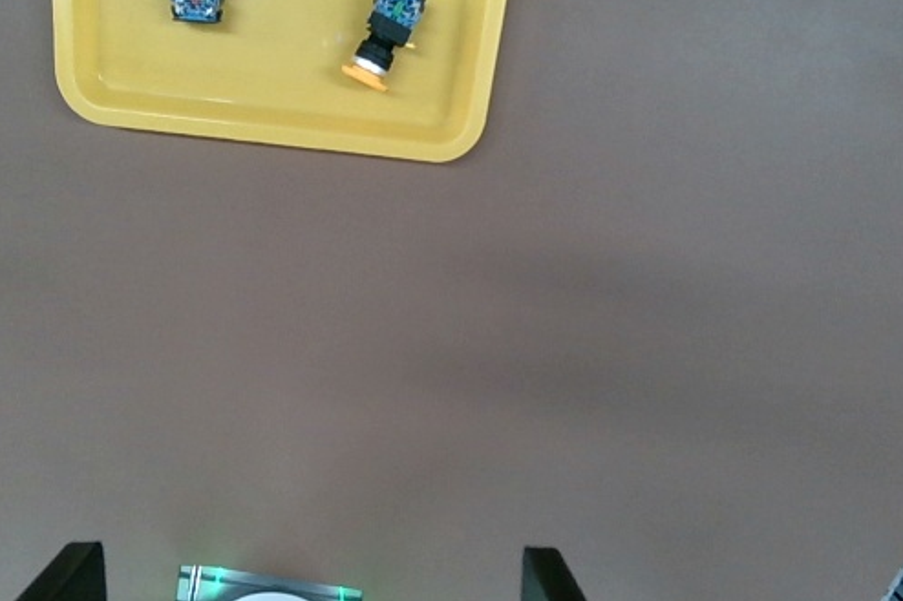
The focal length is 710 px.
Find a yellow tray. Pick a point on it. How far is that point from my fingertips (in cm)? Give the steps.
Where the fingertips would meet: pixel (321, 561), depth ≈ 16.4 cm
Yellow tray: pixel (291, 119), depth ≈ 57.5 cm
Forward = object depth - fingertip depth = 57.5 - 16.4 = 41.1 cm
Right of the fingertips ≈ -5.2 cm
Down from the fingertips ≈ -21.0 cm
Total distance = √(forward² + right² + down²) = √(41.1² + (-5.2)² + (-21.0)²) = 46.4 cm
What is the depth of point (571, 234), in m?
0.620
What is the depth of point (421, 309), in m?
0.641
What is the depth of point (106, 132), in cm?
57.9
